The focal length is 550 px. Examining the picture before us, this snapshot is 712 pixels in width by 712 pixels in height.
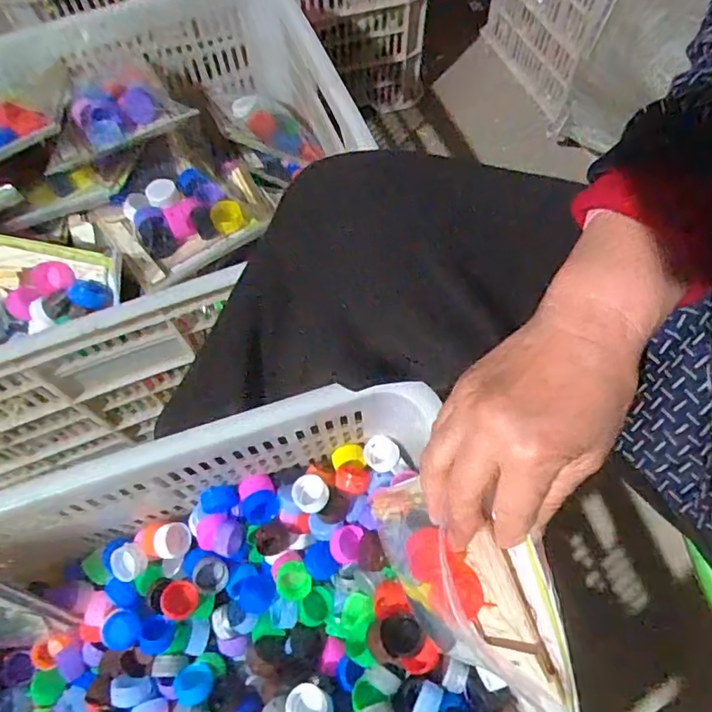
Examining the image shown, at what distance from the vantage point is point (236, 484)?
523 millimetres

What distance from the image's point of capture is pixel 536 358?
270 mm

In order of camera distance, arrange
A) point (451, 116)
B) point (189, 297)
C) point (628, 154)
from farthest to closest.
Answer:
point (451, 116) → point (189, 297) → point (628, 154)

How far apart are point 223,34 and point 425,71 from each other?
1.359 feet

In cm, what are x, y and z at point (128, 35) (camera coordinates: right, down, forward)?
(-28.7, -40.5, 69.7)

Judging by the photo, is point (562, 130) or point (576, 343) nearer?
point (576, 343)

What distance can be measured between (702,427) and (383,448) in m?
0.28

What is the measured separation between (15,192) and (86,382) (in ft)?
0.67

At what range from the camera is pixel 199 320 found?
1.746 ft

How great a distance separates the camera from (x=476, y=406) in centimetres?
27.5

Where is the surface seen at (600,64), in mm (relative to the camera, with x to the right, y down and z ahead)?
(312, -373, 705)

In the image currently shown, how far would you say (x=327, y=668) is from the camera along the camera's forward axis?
1.662 feet

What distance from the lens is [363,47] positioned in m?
0.85

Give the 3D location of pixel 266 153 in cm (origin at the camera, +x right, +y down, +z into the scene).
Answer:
(-10.5, -23.7, 64.5)

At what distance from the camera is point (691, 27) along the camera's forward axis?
651 mm

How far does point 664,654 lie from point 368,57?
0.91 m

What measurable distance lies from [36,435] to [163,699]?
295 millimetres

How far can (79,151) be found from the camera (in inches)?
21.36

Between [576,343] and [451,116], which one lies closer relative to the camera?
[576,343]

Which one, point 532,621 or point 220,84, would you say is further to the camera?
point 220,84

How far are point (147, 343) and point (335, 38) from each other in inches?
22.64

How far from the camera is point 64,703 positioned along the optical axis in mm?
540

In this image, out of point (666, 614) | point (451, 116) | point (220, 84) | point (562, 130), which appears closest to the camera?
point (666, 614)
